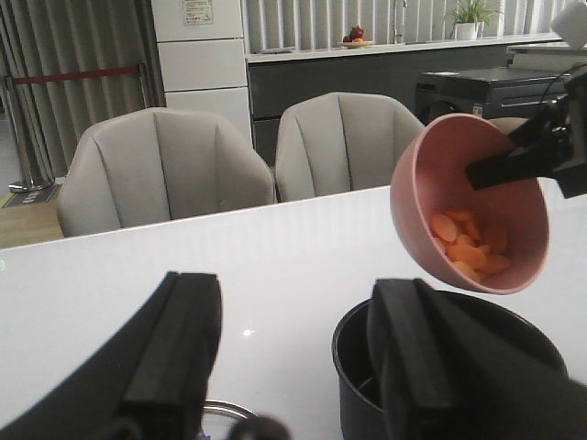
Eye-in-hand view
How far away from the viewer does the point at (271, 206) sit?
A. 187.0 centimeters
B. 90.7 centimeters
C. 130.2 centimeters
B
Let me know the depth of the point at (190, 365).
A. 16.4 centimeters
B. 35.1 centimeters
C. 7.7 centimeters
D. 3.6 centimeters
C
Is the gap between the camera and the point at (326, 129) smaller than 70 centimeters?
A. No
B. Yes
A
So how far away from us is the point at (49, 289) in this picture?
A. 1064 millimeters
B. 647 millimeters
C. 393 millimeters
B
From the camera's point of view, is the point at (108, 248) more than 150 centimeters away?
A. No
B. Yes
A
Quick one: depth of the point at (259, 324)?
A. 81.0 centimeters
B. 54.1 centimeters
B
